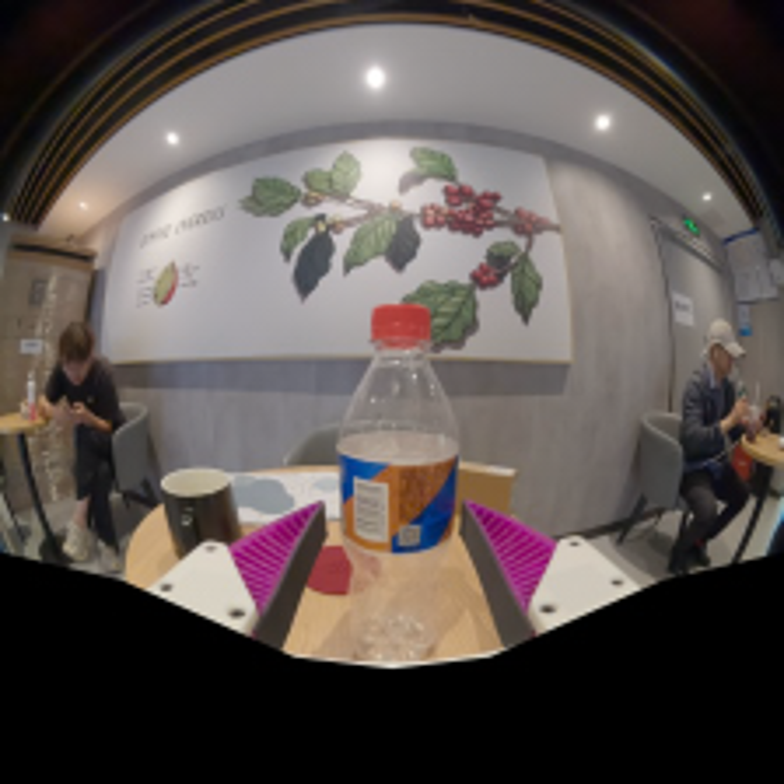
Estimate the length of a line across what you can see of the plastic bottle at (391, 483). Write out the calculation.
Physical span: about 5.2 cm
Opposite edges: (341, 483), (453, 483)
Span in the image = 453 - 341 = 112 px
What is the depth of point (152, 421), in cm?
147.8
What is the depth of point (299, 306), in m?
1.312
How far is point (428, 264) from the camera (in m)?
1.266
